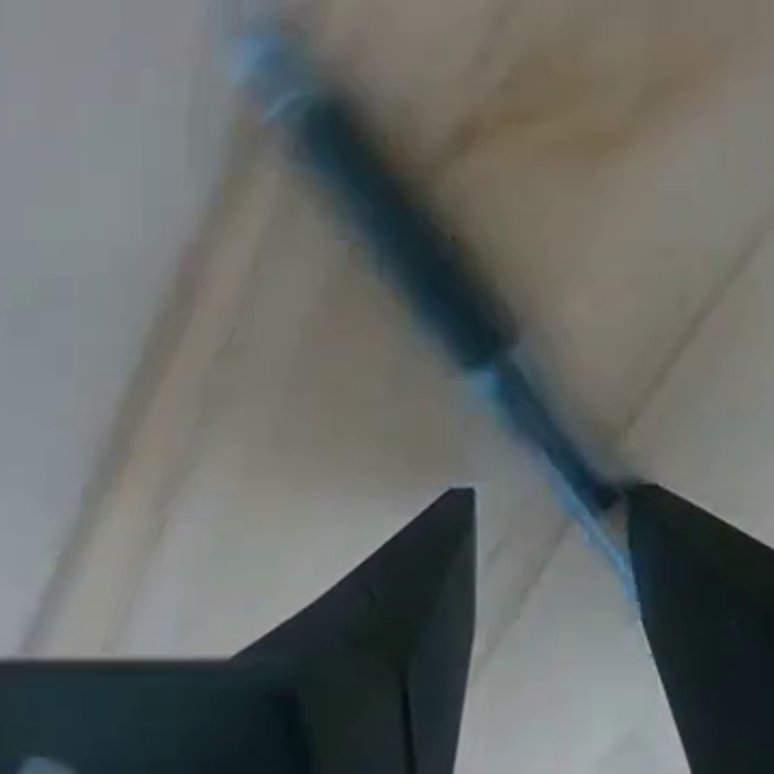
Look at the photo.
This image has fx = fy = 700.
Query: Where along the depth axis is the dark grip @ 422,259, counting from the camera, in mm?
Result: About 101 millimetres.
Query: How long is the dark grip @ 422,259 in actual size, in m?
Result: About 0.045 metres.
